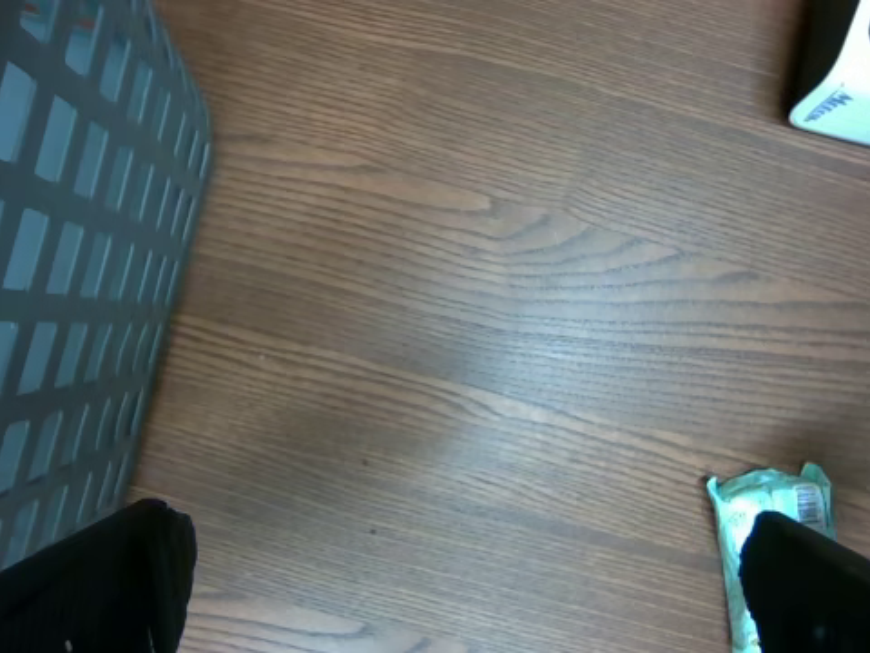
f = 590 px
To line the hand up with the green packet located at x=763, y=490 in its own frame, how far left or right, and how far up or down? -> right by 19.5 cm and down by 19.0 cm
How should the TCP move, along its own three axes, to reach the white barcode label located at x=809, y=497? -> right by 22.4 cm, down by 19.3 cm and forward by 22.2 cm
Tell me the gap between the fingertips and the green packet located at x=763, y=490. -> 35.3 cm
